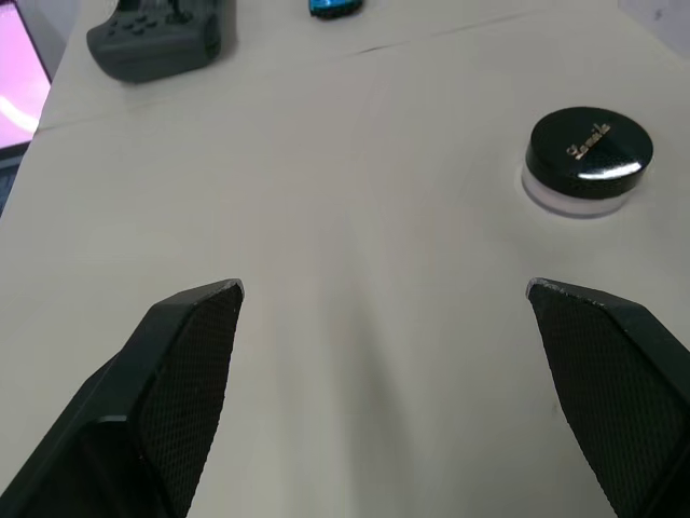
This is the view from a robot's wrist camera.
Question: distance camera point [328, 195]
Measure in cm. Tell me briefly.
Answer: Point [328, 195] has a depth from the camera of 22.3 centimetres.

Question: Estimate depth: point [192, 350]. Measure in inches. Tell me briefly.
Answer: Measured from the camera, point [192, 350] is 2.8 inches away.

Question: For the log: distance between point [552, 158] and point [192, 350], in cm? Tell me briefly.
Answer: The estimated distance from point [192, 350] to point [552, 158] is 17.8 centimetres.

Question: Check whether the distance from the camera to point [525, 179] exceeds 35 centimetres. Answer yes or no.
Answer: no

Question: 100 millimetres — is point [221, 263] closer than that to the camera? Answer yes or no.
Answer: no

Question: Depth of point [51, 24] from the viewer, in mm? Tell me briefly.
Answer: Point [51, 24] lies at roughly 688 millimetres from the camera.

